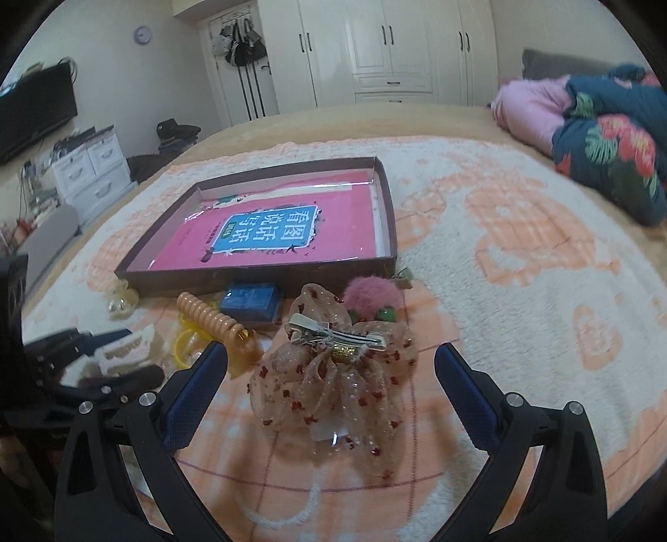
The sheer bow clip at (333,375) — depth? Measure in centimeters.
10.5 centimeters
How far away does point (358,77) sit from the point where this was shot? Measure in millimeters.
1956 millimeters
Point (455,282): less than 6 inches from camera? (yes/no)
no
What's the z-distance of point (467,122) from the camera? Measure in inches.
30.2 inches
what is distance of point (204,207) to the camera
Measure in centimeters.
37.9 centimeters
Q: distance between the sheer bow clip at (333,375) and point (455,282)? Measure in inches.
5.3 inches
